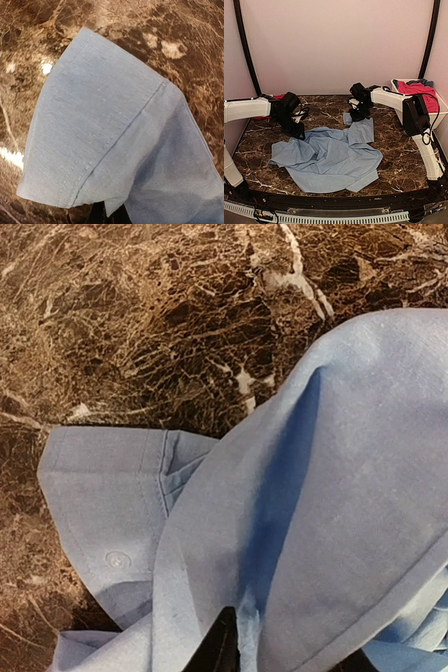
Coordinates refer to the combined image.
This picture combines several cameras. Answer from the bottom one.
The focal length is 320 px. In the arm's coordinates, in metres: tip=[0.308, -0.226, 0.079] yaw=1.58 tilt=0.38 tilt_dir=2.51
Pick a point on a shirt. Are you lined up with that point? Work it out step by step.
Shirt: at (399, 457)
Going straight down, the gripper lands at: (262, 582)
Offset right in the picture ≈ 0.036 m
Offset up in the picture ≈ 0.051 m
Picture right, in the arm's axes = (cos(yaw), sin(yaw)) = (cos(1.58), sin(1.58)) = (-0.009, 1.000)
Picture up, in the arm's axes = (-sin(yaw), cos(yaw)) = (-1.000, -0.009)
Move = offset right * picture right + offset up * picture up = 0.036 * (-0.009, 1.000) + 0.051 * (-1.000, -0.009) = (-0.051, 0.036) m
New position = tip + move = (0.308, -0.226) + (-0.051, 0.036) = (0.257, -0.190) m
Distance to move = sqrt((-0.051)^2 + 0.036^2) = 0.062 m
Lined up (within 0.02 m)? 0.062 >= 0.02, so no
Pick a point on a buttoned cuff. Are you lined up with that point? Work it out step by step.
Buttoned cuff: at (110, 504)
Going straight down, the gripper lands at: (262, 582)
Offset right in the picture ≈ -0.062 m
Offset up in the picture ≈ 0.026 m
Picture right, in the arm's axes = (cos(yaw), sin(yaw)) = (cos(1.58), sin(1.58)) = (-0.009, 1.000)
Picture up, in the arm's axes = (-sin(yaw), cos(yaw)) = (-1.000, -0.009)
Move = offset right * picture right + offset up * picture up = -0.062 * (-0.009, 1.000) + 0.026 * (-1.000, -0.009) = (-0.025, -0.062) m
New position = tip + move = (0.308, -0.226) + (-0.025, -0.062) = (0.283, -0.288) m
Distance to move = sqrt((-0.025)^2 + (-0.062)^2) = 0.067 m
Lined up (within 0.02 m)? 0.067 >= 0.02, so no
